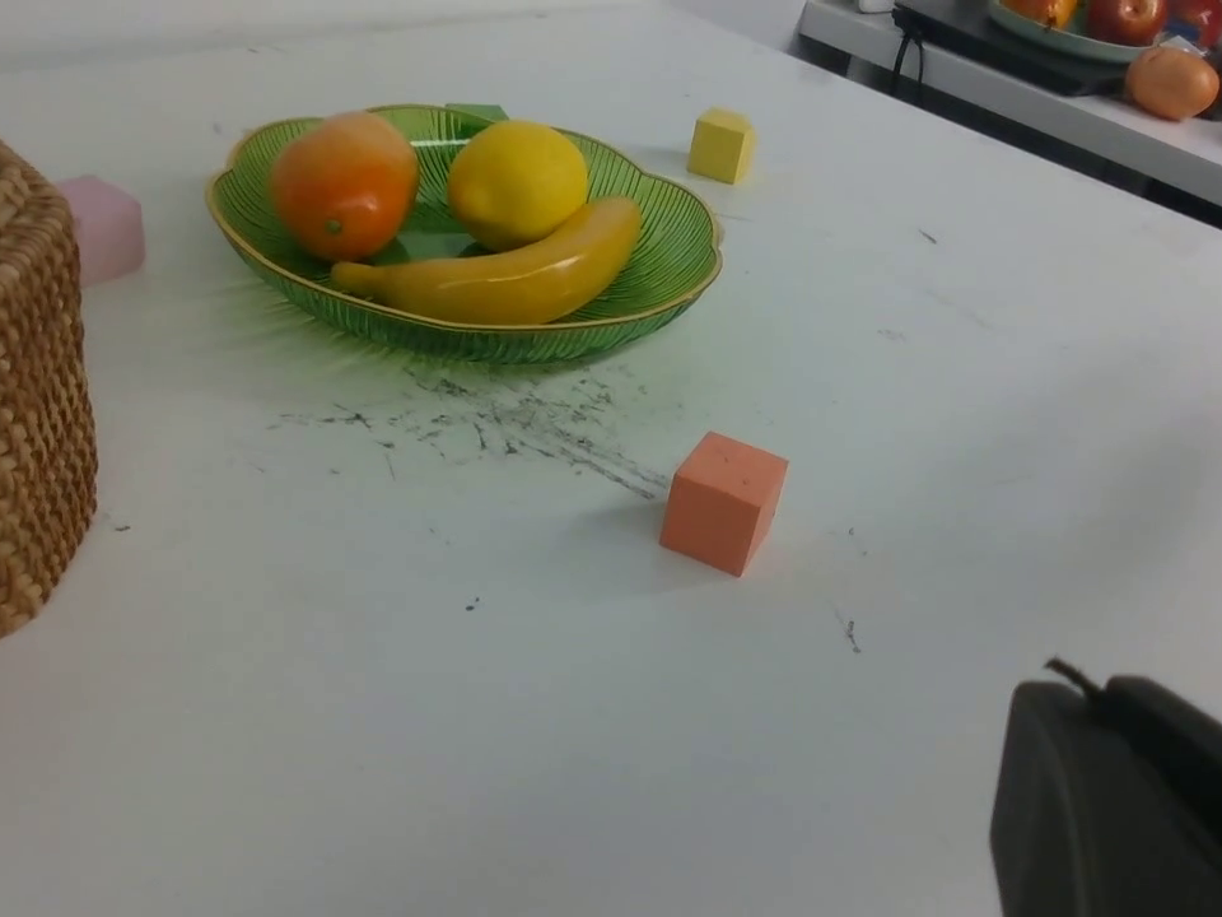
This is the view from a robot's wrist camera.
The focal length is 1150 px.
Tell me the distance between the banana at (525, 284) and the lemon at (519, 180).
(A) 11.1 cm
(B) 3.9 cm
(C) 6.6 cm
(C) 6.6 cm
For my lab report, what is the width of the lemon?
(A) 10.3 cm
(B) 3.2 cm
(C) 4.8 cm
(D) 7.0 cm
(D) 7.0 cm
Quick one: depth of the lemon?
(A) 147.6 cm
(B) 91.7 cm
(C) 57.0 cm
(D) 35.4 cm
(C) 57.0 cm
